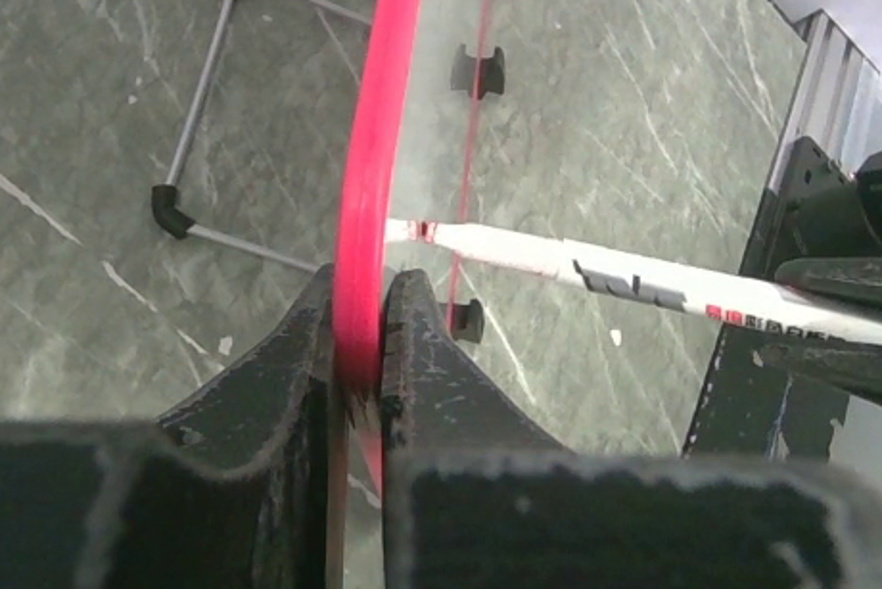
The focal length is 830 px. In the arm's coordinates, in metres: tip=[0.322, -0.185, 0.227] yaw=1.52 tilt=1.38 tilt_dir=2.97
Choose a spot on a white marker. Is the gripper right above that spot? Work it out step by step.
White marker: pixel (746, 302)
Spot straight below the gripper: (93, 446)
Offset right in the picture: about 0.078 m
Offset up in the picture: about 0.005 m
Picture right, in the arm's axes = (cos(yaw), sin(yaw)) = (cos(1.52), sin(1.52)) = (0.051, 0.999)
Picture up, in the arm's axes = (-sin(yaw), cos(yaw)) = (-0.999, 0.051)
Move = offset right * picture right + offset up * picture up = 0.078 * (0.051, 0.999) + 0.005 * (-0.999, 0.051) = (-0.001, 0.078) m
New position = tip + move = (0.322, -0.185) + (-0.001, 0.078) = (0.321, -0.107) m
Length of the move = sqrt((-0.001)^2 + 0.078^2) = 0.078 m
Lined up (within 0.02 m)? 0.078 >= 0.02, so no
